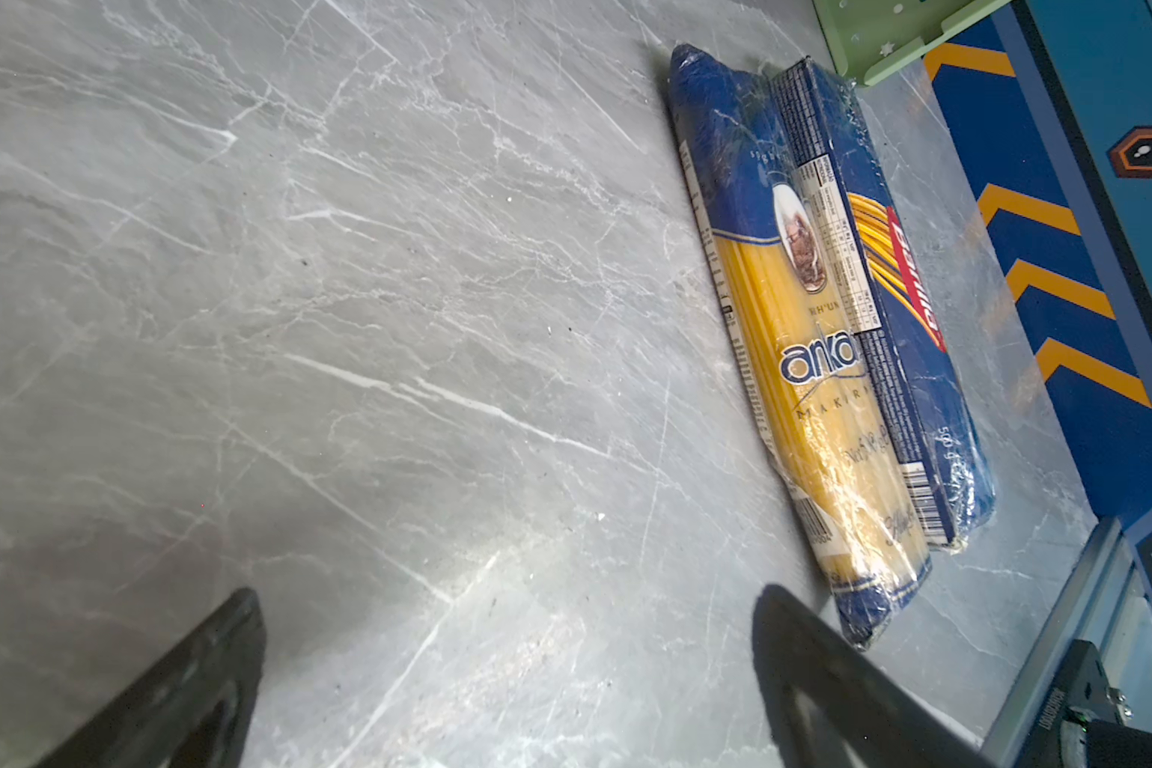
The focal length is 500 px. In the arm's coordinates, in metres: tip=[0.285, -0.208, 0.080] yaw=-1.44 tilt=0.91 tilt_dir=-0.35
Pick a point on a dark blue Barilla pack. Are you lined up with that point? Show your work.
Dark blue Barilla pack: pixel (900, 309)
Spot straight below the gripper: (389, 577)
Offset right in the image ≈ 0.270 m
Offset up in the image ≈ 0.113 m
Image right, in the arm's axes = (cos(yaw), sin(yaw)) = (cos(-1.44), sin(-1.44)) = (0.130, -0.991)
Image up, in the arm's axes = (-sin(yaw), cos(yaw)) = (0.991, 0.130)
Move = offset right × image right + offset up × image up = 0.270 × (0.130, -0.991) + 0.113 × (0.991, 0.130) = (0.147, -0.253) m
Target = tip + move = (0.285, -0.208) + (0.147, -0.253) = (0.432, -0.461) m
Length of the move = √(0.147² + (-0.253)²) = 0.293 m
Lined up (within 0.02 m)? 0.293 ≥ 0.02, so no
